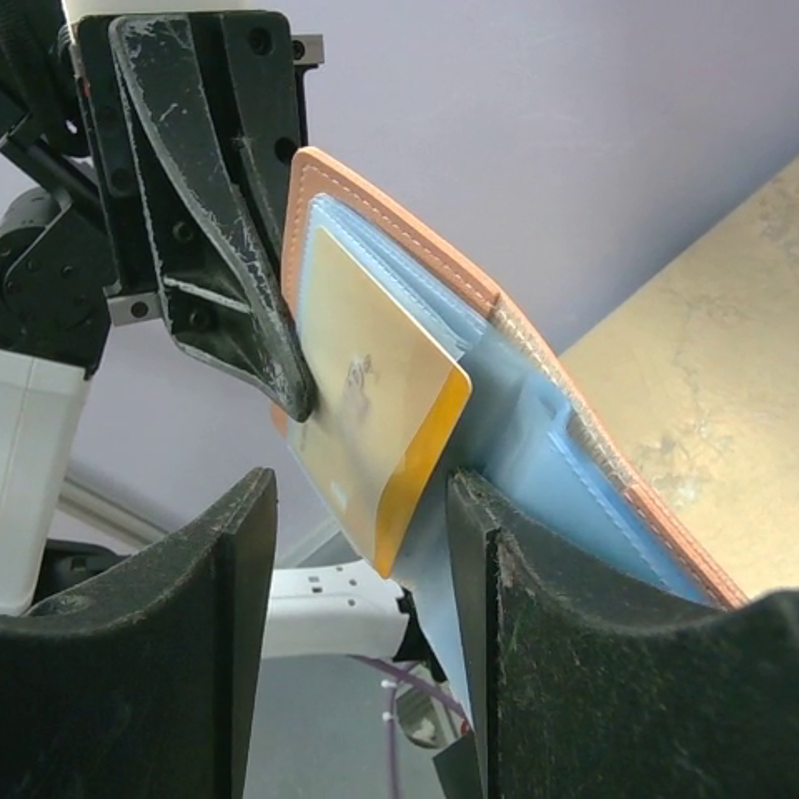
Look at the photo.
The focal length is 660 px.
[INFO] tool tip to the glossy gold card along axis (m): 0.011
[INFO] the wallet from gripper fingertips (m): 0.046
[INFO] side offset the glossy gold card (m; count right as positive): 0.007
